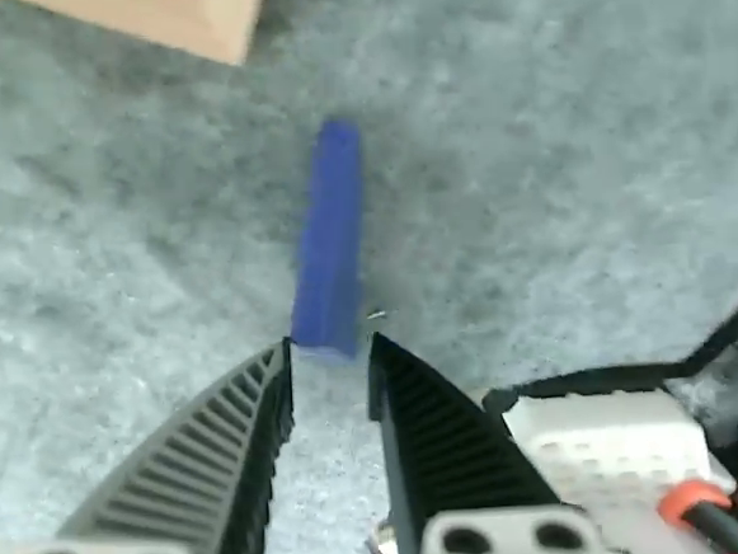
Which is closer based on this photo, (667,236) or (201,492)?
(201,492)

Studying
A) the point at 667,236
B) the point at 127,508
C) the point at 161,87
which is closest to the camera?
the point at 127,508

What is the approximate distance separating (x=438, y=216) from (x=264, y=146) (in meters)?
0.045

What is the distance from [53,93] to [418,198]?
0.080 metres

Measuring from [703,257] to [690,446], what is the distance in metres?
0.057

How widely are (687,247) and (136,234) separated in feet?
0.467

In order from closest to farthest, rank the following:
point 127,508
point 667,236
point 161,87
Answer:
1. point 127,508
2. point 161,87
3. point 667,236

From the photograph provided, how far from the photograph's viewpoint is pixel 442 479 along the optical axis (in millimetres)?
87

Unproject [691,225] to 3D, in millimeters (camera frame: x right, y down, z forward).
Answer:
(85, -14, 156)

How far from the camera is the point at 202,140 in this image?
12.1cm

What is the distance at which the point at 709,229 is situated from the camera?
0.519 feet

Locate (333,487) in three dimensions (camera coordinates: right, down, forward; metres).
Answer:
(-0.011, 0.066, 0.182)

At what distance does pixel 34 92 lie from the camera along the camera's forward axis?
0.361 feet

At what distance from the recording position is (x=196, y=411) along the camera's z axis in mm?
99

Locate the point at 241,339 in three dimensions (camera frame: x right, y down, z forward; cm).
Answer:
(-3.4, 1.7, 15.2)

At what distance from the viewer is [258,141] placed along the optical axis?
123 mm

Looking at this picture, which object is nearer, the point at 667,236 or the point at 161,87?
the point at 161,87

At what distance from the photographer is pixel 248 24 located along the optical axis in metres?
0.102

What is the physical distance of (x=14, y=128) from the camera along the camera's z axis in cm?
11.4

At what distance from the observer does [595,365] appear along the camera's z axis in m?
0.181

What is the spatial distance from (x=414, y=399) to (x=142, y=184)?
0.074 metres

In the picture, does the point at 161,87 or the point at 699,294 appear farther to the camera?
the point at 699,294

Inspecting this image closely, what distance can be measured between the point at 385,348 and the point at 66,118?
0.263 feet
